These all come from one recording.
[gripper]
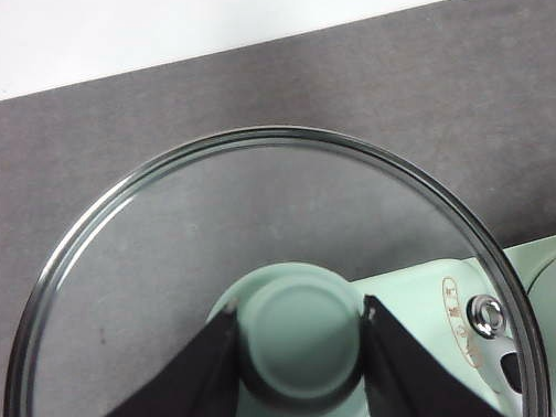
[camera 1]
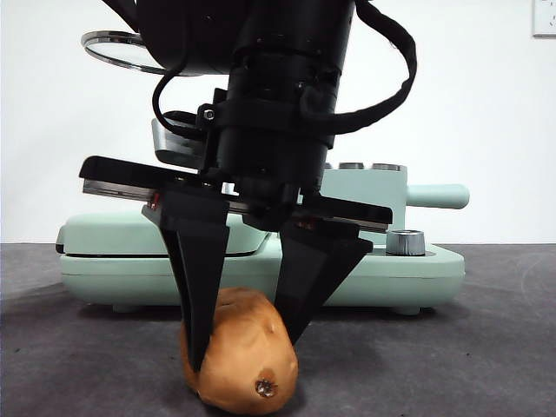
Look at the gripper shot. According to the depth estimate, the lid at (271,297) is 11.1 centimetres from the camera.
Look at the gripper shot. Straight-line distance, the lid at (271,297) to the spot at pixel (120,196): 7.8 centimetres.
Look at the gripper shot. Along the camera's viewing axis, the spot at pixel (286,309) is 11.0 centimetres out.
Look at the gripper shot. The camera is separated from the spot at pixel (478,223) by 16.7 centimetres.
